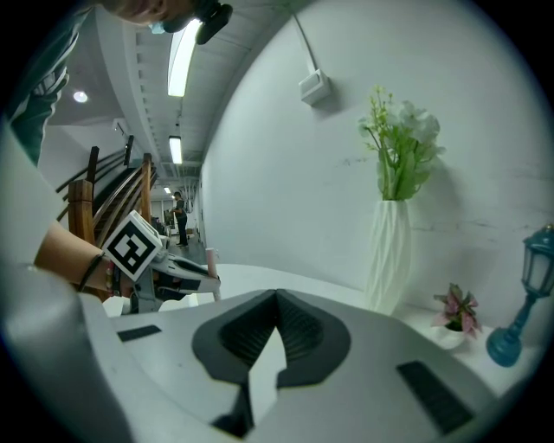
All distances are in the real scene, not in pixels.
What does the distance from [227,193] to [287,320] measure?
117.5 centimetres

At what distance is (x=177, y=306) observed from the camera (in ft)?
0.763

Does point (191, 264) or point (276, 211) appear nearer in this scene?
point (191, 264)

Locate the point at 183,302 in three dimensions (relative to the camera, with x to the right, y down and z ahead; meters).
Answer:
(-0.234, 0.193, 0.252)

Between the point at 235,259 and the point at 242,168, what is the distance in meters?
0.723

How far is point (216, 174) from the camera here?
1463mm

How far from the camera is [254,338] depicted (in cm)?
7.5

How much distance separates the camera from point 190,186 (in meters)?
3.508

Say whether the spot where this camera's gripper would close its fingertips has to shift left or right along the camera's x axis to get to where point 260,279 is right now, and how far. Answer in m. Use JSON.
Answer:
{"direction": "left", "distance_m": 0.050}

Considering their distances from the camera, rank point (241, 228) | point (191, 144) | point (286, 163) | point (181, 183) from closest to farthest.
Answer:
point (286, 163), point (241, 228), point (191, 144), point (181, 183)

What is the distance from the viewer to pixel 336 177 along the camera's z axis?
0.310m

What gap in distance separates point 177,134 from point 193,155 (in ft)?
3.240

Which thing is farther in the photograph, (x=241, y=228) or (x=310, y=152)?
(x=241, y=228)

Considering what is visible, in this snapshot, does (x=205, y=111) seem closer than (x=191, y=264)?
No

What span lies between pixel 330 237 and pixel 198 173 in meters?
4.299

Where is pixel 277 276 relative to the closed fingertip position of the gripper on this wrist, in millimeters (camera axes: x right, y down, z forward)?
(3, 113, 293)

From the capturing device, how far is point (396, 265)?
5.74 inches

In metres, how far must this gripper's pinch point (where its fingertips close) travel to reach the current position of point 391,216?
0.188

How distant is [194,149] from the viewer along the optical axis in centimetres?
258.4

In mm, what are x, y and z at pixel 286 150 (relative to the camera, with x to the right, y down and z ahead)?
(31, -272, 445)

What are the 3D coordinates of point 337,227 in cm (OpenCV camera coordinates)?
(15.2, 0.9, 32.2)

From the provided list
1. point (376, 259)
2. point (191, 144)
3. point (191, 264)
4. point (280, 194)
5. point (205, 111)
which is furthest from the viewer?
point (191, 144)

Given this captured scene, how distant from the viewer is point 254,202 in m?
0.689

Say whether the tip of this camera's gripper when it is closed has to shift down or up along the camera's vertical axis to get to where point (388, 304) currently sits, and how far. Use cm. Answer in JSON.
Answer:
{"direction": "down", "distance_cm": 8.1}

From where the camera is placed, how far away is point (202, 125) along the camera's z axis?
1.819 metres

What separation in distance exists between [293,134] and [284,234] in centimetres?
37.3

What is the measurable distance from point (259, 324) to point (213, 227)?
2.080 meters
